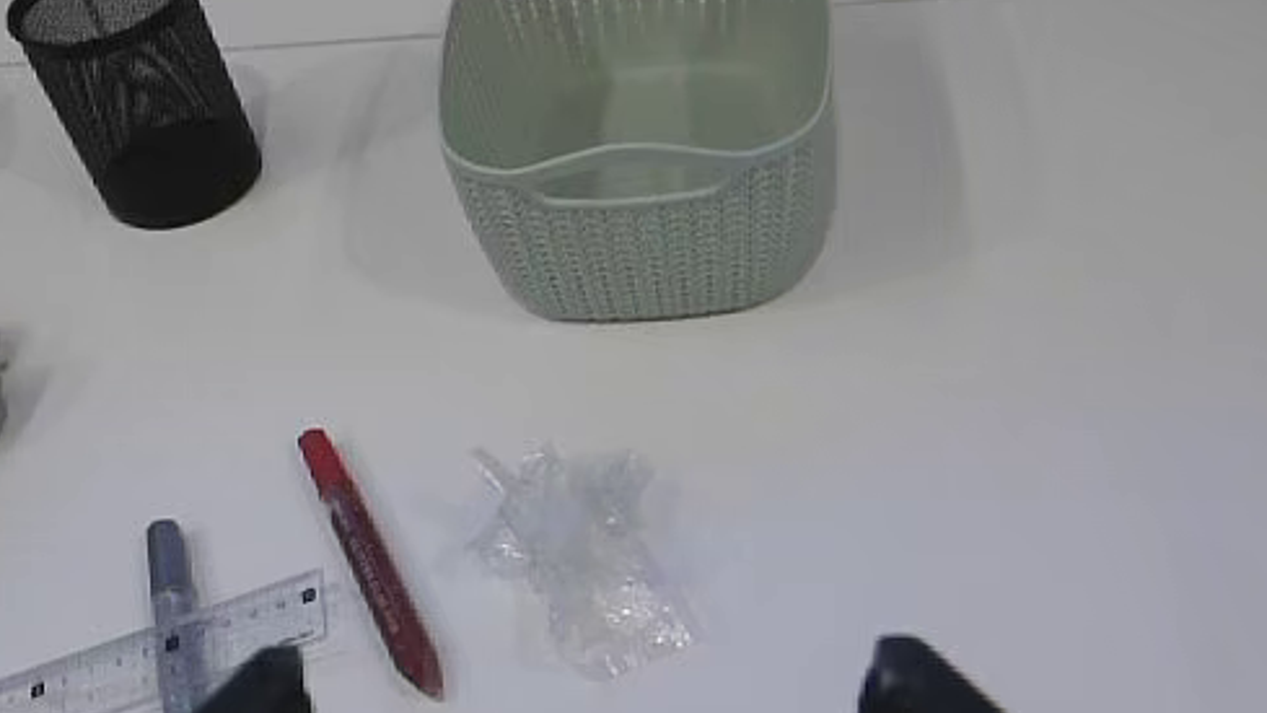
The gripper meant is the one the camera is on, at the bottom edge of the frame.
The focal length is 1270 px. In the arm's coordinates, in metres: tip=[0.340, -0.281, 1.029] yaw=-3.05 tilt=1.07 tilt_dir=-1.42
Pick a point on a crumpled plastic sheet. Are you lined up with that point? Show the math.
Crumpled plastic sheet: at (581, 556)
Spot straight below the gripper: below the image
Error right in the image: about -0.025 m
Error up in the image: about 0.178 m
Image right, in the arm's axes = (cos(yaw), sin(yaw)) = (cos(-3.05), sin(-3.05)) = (-0.996, -0.091)
Image up, in the arm's axes = (-sin(yaw), cos(yaw)) = (0.091, -0.996)
Move = error right * image right + error up * image up = -0.025 * (-0.996, -0.091) + 0.178 * (0.091, -0.996) = (0.041, -0.175) m
Target = tip + move = (0.340, -0.281) + (0.041, -0.175) = (0.381, -0.456) m
Distance to move = sqrt(0.041^2 + (-0.175)^2) = 0.180 m
Lined up (within 0.02 m)? 0.180 >= 0.02, so no
